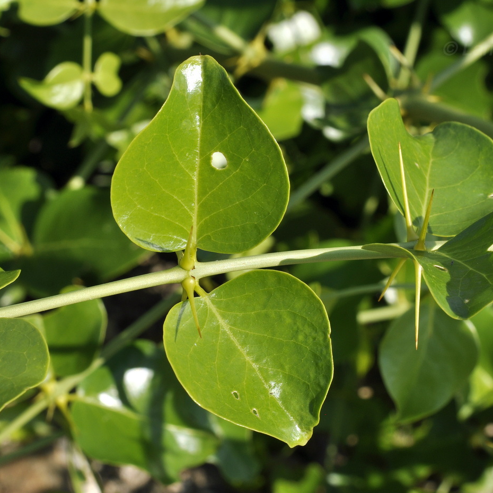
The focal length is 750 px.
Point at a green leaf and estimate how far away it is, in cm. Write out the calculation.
Pixel: (201, 169)
Edge pixels: (183, 248), (221, 67)
Apparent size = sqrt((221 - 183)^2 + (248 - 67)^2) = 185 px
Actual size ≈ 3.5 cm
Distance from the camera = focal length * actual size / apparent size = 750 * 3.5 / 185 = 14.2 cm
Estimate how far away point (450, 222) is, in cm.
15.7
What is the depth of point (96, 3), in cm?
21.3
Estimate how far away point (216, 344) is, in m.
0.144
